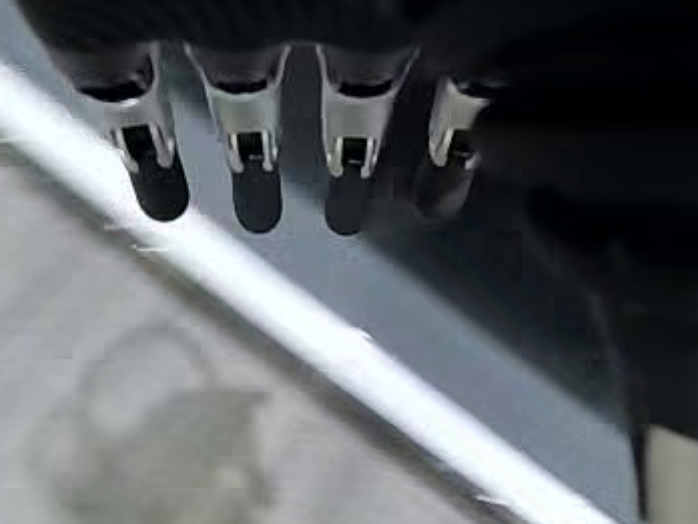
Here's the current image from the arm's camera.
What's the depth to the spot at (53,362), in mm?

575mm

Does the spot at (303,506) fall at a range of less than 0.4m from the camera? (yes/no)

no

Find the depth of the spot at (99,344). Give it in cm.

59.0cm

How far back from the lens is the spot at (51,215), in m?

0.623m

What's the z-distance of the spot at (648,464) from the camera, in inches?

2.8in

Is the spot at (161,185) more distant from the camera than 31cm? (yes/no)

no

